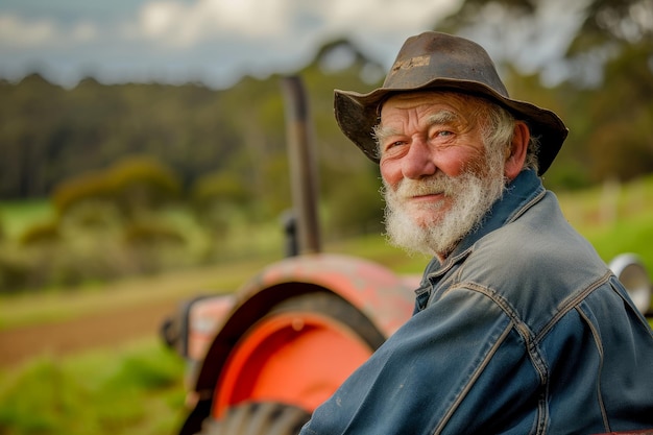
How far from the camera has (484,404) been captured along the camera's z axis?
1.29 m

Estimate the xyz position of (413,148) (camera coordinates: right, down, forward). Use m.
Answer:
(0.20, -0.16, 1.72)

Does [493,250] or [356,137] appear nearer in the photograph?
[493,250]

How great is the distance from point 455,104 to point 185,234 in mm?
7392

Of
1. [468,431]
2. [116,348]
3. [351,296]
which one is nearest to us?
[468,431]

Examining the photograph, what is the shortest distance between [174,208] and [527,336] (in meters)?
7.81

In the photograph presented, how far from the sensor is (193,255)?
873 cm

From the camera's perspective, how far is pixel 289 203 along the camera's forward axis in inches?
384

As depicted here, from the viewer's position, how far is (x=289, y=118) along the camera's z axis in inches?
132

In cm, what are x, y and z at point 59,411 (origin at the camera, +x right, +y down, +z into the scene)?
(-186, 136, 512)

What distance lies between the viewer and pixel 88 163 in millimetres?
8648

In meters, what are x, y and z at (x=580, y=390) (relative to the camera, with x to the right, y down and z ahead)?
(0.46, 0.31, 1.32)

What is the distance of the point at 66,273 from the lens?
7.73 metres

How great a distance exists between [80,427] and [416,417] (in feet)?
14.1

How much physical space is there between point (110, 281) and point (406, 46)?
6776mm

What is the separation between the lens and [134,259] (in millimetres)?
8250

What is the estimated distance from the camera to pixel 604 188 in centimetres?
1108

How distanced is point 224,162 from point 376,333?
25.0 feet

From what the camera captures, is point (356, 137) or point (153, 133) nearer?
point (356, 137)

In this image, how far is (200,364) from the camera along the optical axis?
2.63 metres

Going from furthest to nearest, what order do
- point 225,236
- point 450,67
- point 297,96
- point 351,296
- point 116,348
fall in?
point 225,236, point 116,348, point 297,96, point 351,296, point 450,67

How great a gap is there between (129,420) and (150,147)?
4672 millimetres

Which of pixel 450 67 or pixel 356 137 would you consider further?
pixel 356 137
